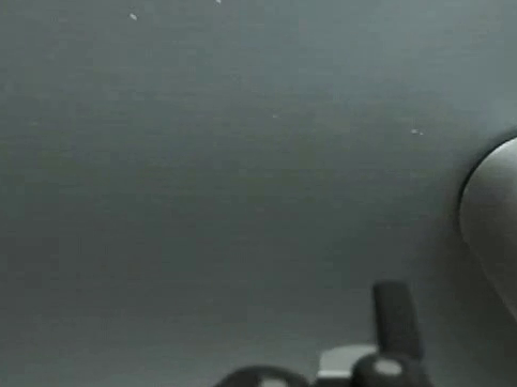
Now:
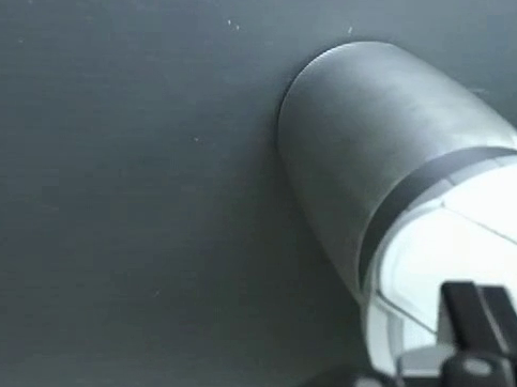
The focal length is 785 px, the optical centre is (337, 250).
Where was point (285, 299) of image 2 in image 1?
[468, 348]
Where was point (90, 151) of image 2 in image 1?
[301, 249]
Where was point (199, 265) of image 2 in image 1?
hidden
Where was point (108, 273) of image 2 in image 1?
[319, 343]
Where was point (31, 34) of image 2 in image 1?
[250, 163]
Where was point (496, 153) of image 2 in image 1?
out of view
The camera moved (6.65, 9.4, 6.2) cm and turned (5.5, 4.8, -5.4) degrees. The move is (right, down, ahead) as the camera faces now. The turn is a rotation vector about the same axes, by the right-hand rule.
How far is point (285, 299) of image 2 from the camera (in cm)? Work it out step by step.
Same point in image 1: (468, 348)
Lens distortion: small
With the camera's turn undone = (468, 348) rotated by (-5.5, -4.8, 5.4) degrees = (390, 433)
Shift in y = 433 - 299 = 134 px
Pixels from centre = 433 - 250 = 183 px
Depth = (focal length × move down - pixels from centre × move ahead) / shift = (785 × 9.4 - 183 × 6.2) / 134 = (7379 - 1134.6) / 134 = 6244.4 / 134 = 46.6 cm
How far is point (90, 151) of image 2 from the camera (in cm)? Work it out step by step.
Same point in image 1: (301, 249)
Lens distortion: small
With the camera's turn undone = (301, 249) rotated by (-5.5, -4.8, 5.4) degrees = (231, 318)
Shift in y = 318 - 151 = 167 px
Pixels from centre = 318 - 250 = 68 px
Depth = (focal length × move down - pixels from centre × move ahead) / shift = (785 × 9.4 - 68 × 6.2) / 167 = (7379 - 421.6) / 167 = 6957.4 / 167 = 41.7 cm
